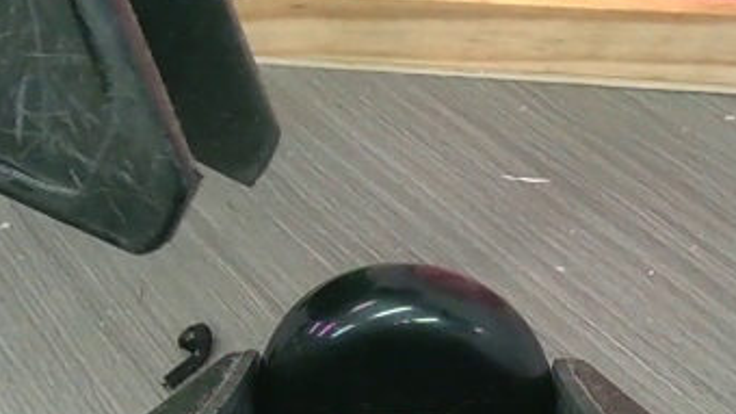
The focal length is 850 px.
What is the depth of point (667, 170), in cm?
43.9
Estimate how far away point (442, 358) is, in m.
0.126
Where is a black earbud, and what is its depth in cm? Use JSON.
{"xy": [189, 354], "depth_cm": 37.7}
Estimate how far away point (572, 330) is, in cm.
37.7
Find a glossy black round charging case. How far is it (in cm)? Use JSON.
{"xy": [408, 350], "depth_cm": 12.6}
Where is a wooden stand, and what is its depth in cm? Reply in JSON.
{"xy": [605, 37], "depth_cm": 45.8}
